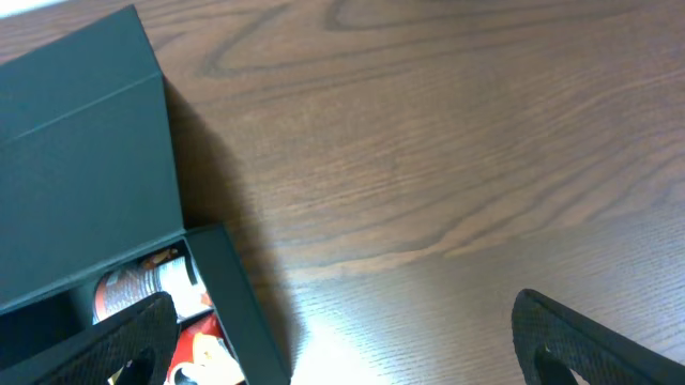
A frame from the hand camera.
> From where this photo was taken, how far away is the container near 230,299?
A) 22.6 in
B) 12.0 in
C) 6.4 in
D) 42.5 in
B) 12.0 in
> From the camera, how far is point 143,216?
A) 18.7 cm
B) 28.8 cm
B) 28.8 cm
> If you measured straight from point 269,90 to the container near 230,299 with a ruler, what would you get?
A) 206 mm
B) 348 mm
A) 206 mm
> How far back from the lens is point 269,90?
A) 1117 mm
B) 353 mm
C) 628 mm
B) 353 mm
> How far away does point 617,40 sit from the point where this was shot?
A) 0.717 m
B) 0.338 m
B) 0.338 m
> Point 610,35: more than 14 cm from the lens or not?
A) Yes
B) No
A) Yes
